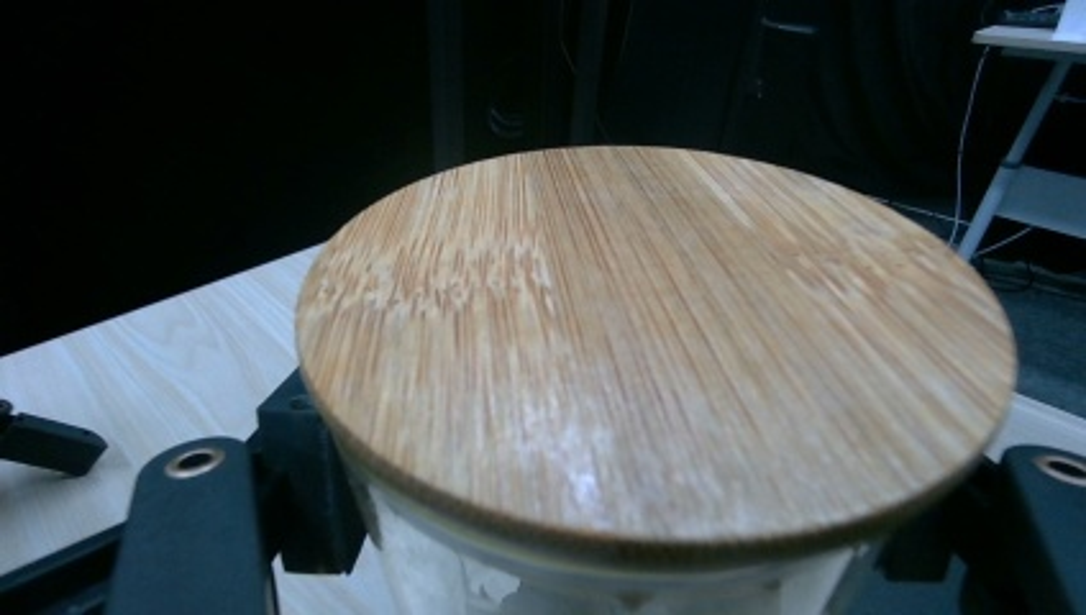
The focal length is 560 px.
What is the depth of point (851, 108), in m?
1.800
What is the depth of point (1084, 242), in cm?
161.1
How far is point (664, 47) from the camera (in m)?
1.497
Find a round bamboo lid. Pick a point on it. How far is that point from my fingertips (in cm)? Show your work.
Where the fingertips would meet: pixel (586, 339), depth ~ 11.2 cm
Round bamboo lid: pixel (654, 347), depth ~ 6.7 cm
Forward = object depth - fingertip depth = 6.7 - 11.2 = -4.5 cm
Right of the fingertips ~ 0.5 cm
Down from the fingertips ~ -0.2 cm
Total distance = sqrt(forward**2 + right**2 + down**2) = sqrt((-4.5)**2 + 0.5**2 + (-0.2)**2) = 4.5 cm
